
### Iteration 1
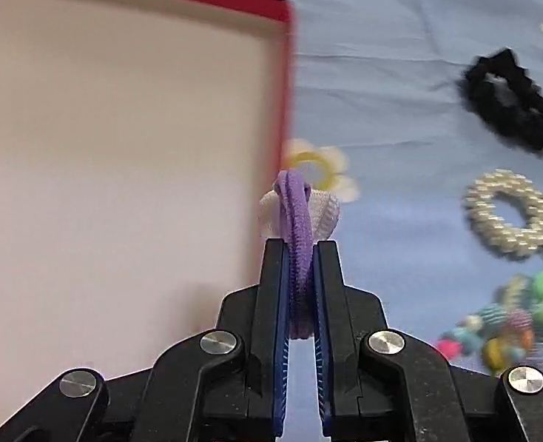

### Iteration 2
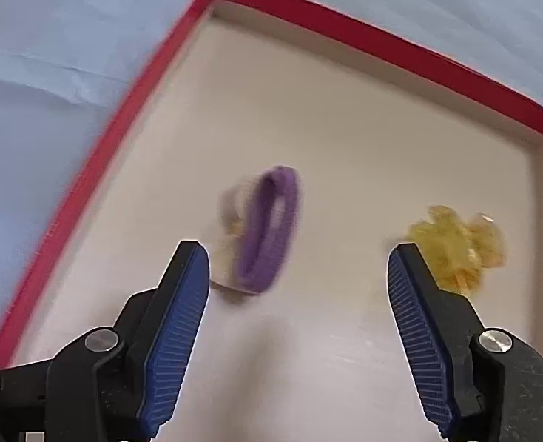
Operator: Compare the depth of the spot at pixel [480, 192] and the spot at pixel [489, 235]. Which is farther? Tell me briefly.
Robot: The spot at pixel [480, 192] is deeper.
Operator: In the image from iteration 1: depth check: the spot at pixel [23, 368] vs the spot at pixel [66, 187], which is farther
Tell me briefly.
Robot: The spot at pixel [66, 187] is the more distant one.
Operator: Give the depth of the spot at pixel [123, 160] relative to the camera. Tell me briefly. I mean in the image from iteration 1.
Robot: It's roughly 8.4 inches from the lens.
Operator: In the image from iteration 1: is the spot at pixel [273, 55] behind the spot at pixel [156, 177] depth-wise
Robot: yes
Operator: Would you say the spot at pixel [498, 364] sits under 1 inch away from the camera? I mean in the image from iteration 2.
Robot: no
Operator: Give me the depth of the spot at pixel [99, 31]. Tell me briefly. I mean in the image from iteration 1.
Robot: 9.5 inches from the camera.
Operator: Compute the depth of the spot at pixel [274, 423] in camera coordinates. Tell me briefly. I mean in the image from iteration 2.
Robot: About 6.3 inches.
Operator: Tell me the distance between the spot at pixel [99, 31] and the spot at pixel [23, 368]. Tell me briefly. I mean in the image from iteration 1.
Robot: My estimate is 7.5 inches.
